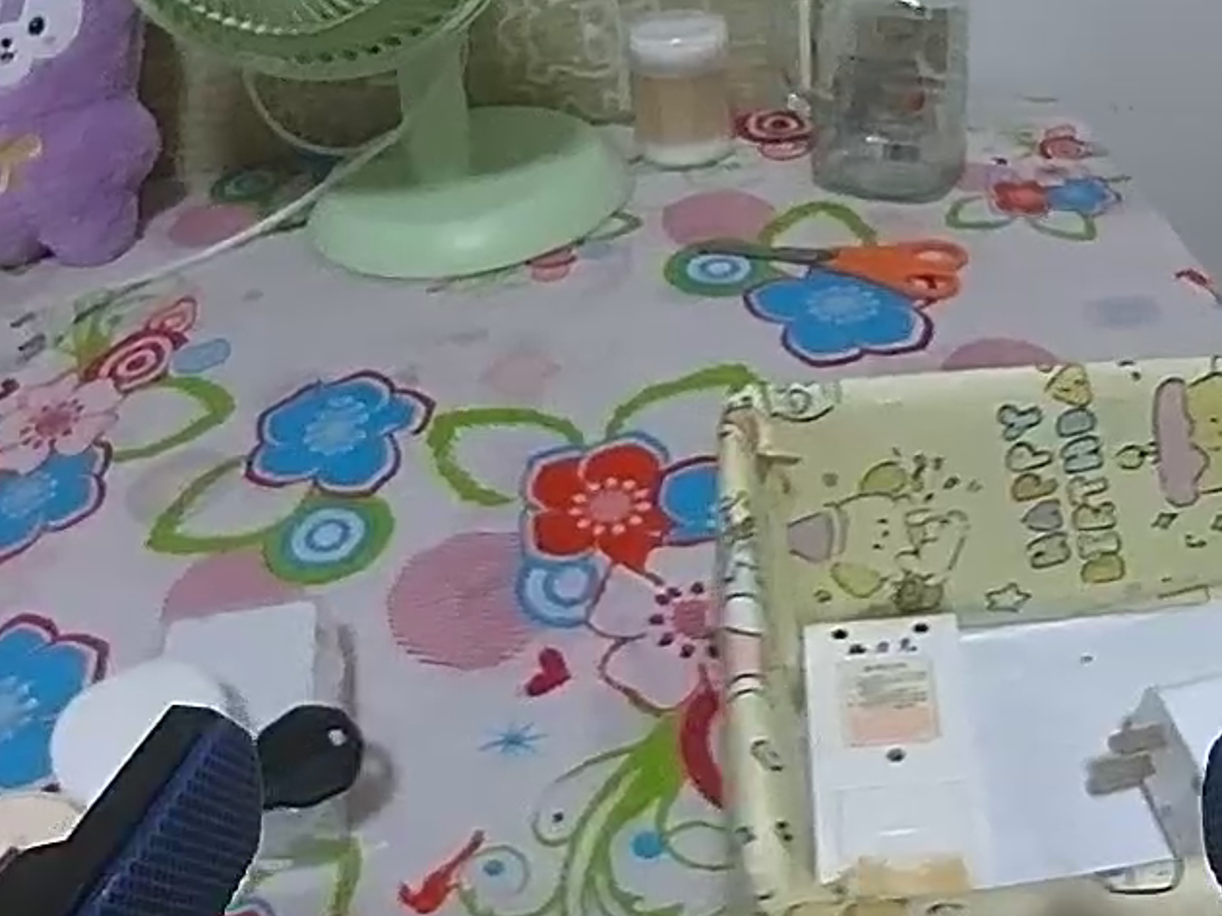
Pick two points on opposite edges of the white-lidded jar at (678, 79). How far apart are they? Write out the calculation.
True size ≈ 8.6 cm
Opposite edges: (676, 12), (682, 167)
Apparent size = √((682 − 676)² + (167 − 12)²) = 155 px
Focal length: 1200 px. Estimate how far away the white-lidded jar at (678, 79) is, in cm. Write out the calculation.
Depth = focal length × true size ÷ apparent size = 1200 × 8.6 ÷ 155 = 66.6 cm
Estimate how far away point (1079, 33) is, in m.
0.715
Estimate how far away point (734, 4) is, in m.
0.686
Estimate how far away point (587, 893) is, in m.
0.292
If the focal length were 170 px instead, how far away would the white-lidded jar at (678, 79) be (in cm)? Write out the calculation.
Depth = focal length × true size ÷ apparent size = 170 × 8.6 ÷ 155 = 9.4 cm
